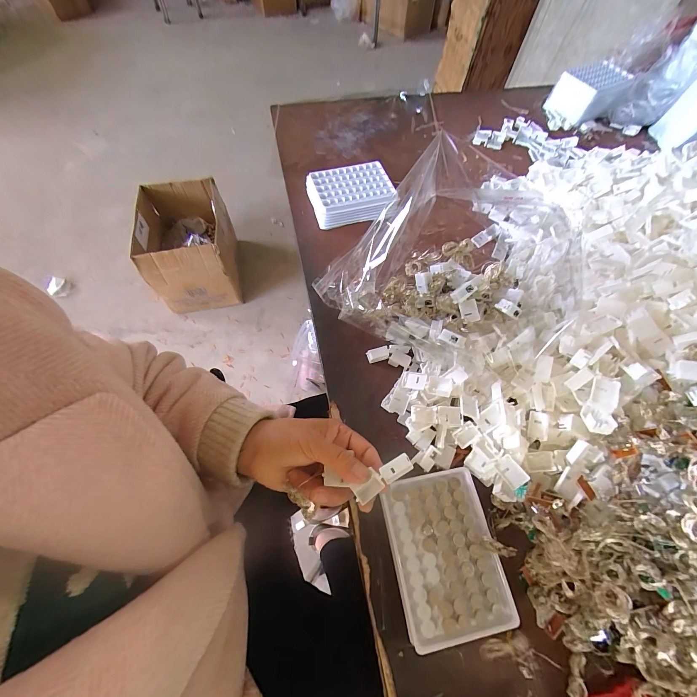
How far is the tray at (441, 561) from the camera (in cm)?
29.0
